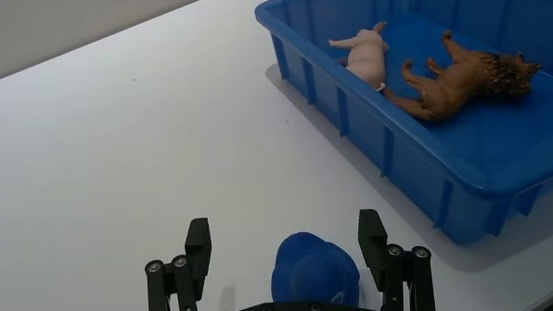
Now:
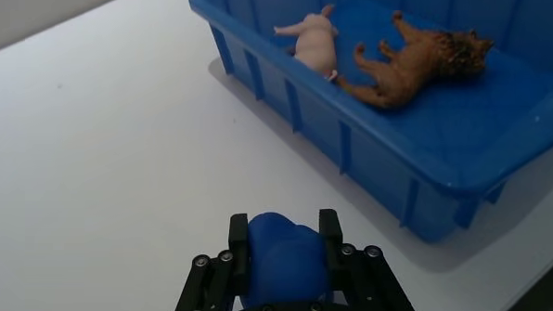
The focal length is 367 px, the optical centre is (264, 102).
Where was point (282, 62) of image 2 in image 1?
[335, 72]
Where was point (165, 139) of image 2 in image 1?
[224, 133]
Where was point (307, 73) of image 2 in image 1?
[358, 83]
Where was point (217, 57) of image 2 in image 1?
[275, 63]
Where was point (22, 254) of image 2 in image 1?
[102, 218]
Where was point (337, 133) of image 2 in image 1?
[381, 138]
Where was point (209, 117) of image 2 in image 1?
[264, 117]
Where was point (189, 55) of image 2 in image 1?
[249, 60]
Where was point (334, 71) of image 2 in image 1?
[382, 84]
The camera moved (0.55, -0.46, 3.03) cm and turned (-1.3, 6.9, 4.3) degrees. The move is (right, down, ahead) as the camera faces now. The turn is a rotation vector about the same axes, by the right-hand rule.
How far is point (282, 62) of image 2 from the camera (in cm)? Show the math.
In image 1: (335, 72)
Lens distortion: small
Corrected for the turn = (335, 72) rotated by (1.3, -6.9, -4.3) degrees = (287, 61)
Parallax in x = 287 - 282 = 5 px, too small to triangulate
Depth by eye ~ 19.7 cm
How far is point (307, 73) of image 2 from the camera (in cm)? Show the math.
In image 1: (358, 83)
Lens distortion: small
Corrected for the turn = (358, 83) rotated by (1.3, -6.9, -4.3) degrees = (310, 70)
Parallax in x = 310 - 307 = 3 px, too small to triangulate
Depth by eye ~ 18.6 cm
